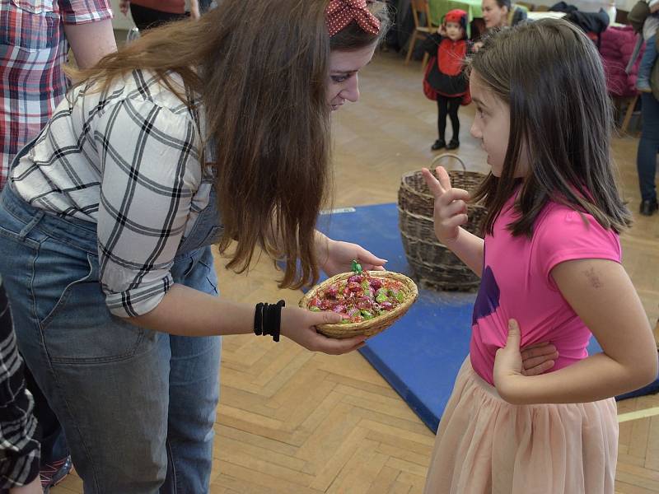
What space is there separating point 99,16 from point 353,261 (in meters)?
0.95

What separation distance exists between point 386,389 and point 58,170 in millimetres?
1713

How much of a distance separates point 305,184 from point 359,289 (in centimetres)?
66

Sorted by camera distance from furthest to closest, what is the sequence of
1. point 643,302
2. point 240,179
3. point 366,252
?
point 643,302
point 366,252
point 240,179

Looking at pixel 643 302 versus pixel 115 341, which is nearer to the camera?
pixel 115 341

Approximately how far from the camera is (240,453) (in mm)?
2379

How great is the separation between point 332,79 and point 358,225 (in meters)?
2.65

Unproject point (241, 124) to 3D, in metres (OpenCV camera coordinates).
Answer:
(-0.14, -0.20, 1.18)

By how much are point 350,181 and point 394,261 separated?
4.22ft

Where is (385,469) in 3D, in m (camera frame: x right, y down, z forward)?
(0.18, 0.72, 2.31)

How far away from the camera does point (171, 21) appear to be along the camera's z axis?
142 centimetres

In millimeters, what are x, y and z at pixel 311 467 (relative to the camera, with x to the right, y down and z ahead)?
(-57, 710, 2316)

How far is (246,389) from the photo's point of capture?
270 cm

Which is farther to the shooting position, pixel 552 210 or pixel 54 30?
pixel 54 30

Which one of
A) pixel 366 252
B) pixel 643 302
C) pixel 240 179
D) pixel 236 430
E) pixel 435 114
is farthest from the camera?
pixel 435 114

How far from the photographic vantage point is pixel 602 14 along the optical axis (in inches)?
235

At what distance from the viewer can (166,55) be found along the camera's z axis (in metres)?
1.25

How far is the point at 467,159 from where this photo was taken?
5387mm

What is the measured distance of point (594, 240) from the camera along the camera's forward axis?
125cm

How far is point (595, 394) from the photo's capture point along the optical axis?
4.15 feet

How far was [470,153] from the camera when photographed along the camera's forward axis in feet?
18.2

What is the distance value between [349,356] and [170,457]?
1224 mm
